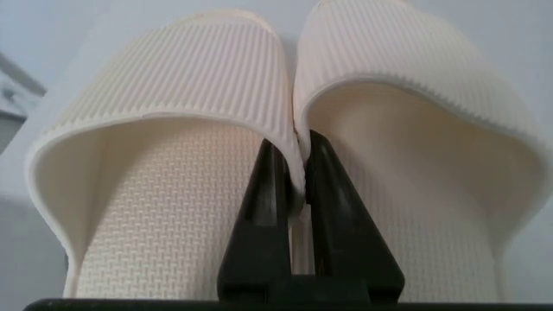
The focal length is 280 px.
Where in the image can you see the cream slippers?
[173, 164]

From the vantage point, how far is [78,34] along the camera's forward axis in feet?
0.984

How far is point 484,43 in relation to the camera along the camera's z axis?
8.59 inches
